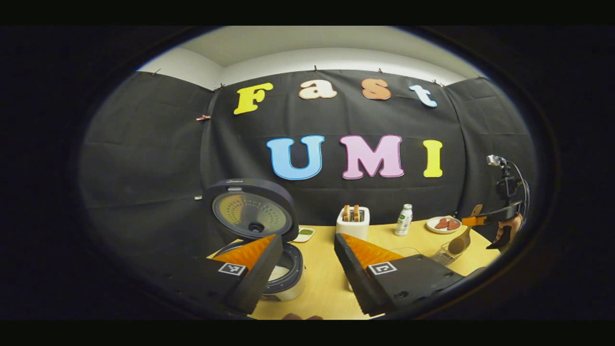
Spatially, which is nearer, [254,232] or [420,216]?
[254,232]

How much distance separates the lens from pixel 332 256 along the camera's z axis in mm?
513

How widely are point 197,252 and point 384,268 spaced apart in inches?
50.02

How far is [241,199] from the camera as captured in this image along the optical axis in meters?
0.32

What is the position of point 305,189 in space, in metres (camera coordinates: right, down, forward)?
(-0.008, 0.084, 0.863)

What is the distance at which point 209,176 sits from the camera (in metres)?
0.92

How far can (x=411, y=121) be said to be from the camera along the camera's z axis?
26.48 inches

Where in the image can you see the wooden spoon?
(459,242)

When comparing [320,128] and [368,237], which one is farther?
[320,128]

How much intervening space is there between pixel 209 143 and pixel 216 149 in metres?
0.09

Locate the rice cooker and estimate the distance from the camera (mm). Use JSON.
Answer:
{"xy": [288, 276], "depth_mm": 261}

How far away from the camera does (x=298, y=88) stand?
0.86 meters

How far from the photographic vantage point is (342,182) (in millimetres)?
830

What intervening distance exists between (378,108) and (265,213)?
85.1 cm

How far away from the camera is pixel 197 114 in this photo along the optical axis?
845 millimetres

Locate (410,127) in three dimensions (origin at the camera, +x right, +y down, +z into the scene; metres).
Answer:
(0.583, -0.311, 0.679)

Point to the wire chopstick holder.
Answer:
(444, 254)

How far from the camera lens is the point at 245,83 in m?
0.90

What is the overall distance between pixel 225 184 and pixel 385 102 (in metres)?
0.93
